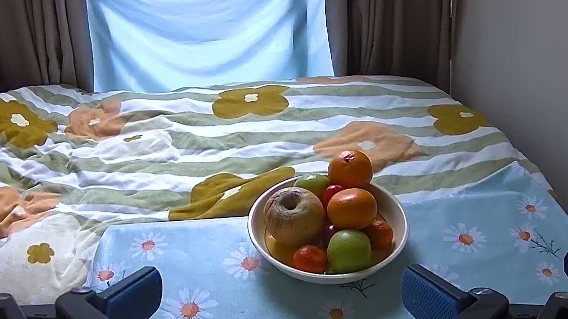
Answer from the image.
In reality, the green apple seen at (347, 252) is 5 cm wide.
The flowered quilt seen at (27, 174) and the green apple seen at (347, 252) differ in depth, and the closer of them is the green apple.
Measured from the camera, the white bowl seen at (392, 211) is 49 cm away.
